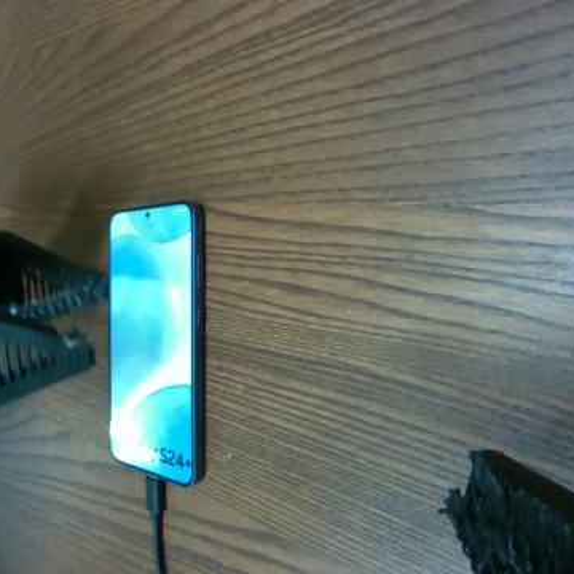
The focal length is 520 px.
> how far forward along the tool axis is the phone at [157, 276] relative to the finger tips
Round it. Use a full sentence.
To be level with the phone, the gripper must still advance 8 in.
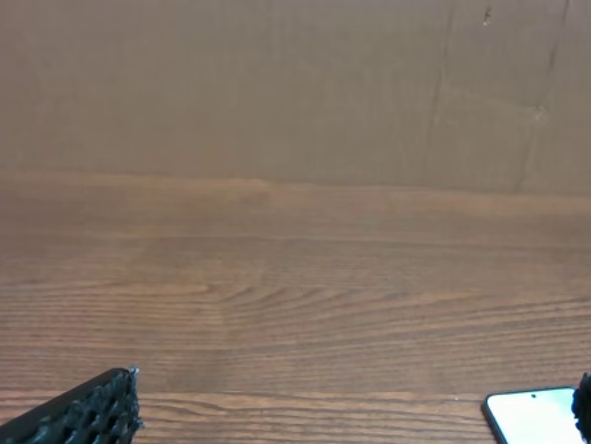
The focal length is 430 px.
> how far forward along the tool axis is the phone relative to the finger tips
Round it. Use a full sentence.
To be level with the phone, the gripper must still advance 5 in.
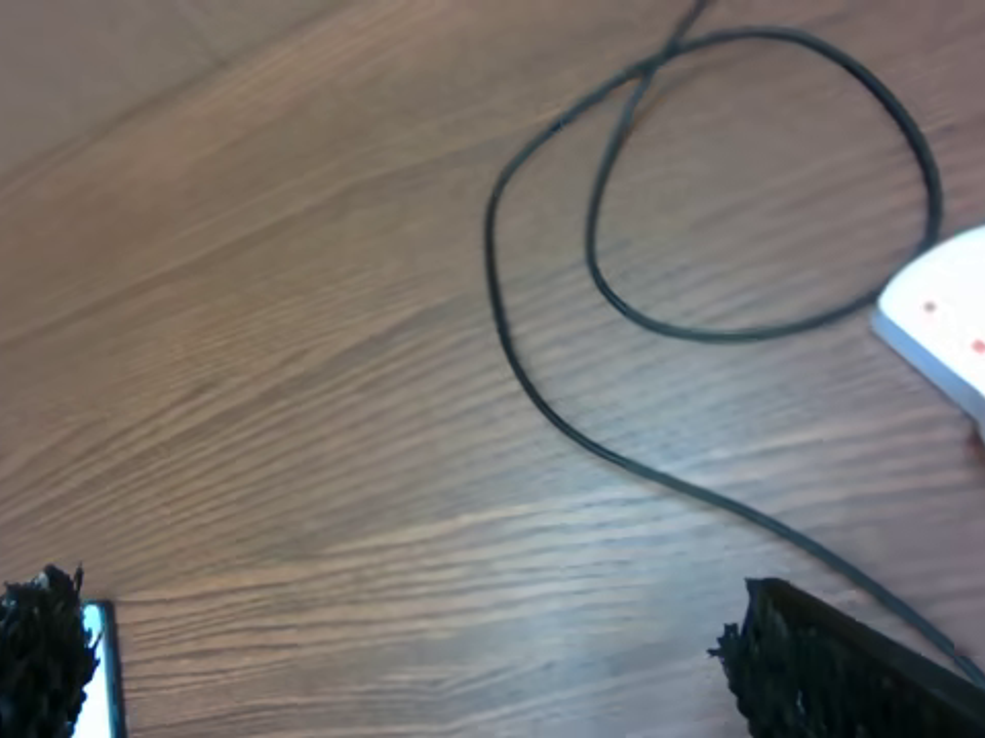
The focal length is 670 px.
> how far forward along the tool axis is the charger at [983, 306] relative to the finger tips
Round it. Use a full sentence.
To be level with the charger at [983, 306], the gripper must still advance 7 in.
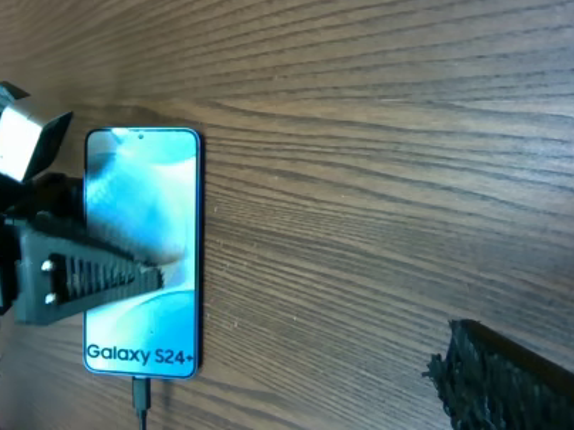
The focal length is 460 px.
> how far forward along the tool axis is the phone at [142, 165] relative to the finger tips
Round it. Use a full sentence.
To be level with the phone, the gripper must still advance 8 in.
